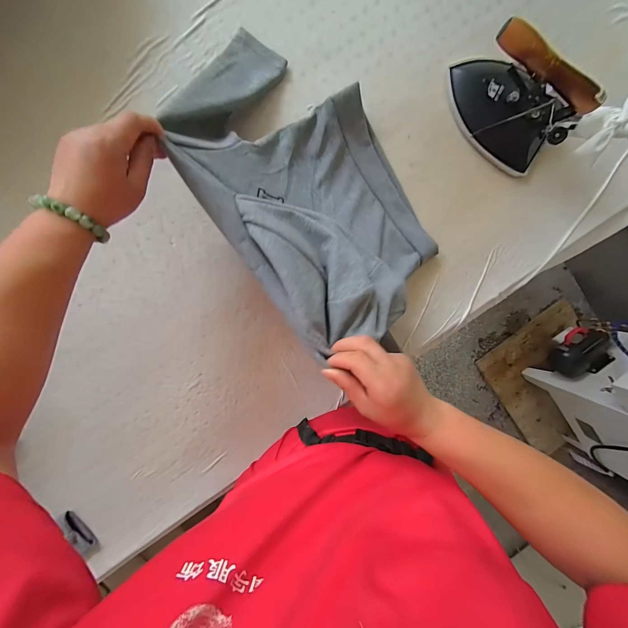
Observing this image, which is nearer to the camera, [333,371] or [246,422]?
[333,371]

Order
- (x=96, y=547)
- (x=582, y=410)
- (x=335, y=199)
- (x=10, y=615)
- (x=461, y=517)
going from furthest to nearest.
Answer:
1. (x=582, y=410)
2. (x=96, y=547)
3. (x=335, y=199)
4. (x=461, y=517)
5. (x=10, y=615)

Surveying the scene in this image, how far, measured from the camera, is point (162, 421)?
50.3 centimetres

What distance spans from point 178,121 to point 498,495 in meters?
0.556

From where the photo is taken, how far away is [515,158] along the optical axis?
1.665 feet

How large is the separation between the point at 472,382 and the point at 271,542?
1549 mm

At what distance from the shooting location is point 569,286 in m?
1.493

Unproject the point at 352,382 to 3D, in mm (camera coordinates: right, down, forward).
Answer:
(42, 76, 323)

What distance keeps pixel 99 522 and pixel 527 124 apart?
99.2 centimetres

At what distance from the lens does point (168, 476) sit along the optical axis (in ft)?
1.681

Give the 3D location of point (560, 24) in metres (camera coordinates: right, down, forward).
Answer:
(0.405, -0.474, 0.479)

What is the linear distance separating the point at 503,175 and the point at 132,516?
0.876 m

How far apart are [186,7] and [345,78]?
0.849 ft

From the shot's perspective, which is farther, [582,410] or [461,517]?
[582,410]

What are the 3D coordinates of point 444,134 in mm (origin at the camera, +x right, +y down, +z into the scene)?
(215, -297, 483)

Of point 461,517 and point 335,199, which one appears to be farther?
point 335,199

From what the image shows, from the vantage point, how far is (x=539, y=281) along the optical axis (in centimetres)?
148.3

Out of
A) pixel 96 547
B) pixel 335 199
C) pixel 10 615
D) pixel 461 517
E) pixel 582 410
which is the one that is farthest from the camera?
pixel 582 410

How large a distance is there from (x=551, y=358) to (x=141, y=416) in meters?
1.611

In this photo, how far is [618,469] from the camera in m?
1.249

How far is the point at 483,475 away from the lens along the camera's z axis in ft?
1.004

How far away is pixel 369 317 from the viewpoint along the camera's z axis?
1.232ft

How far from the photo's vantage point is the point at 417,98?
18.96 inches
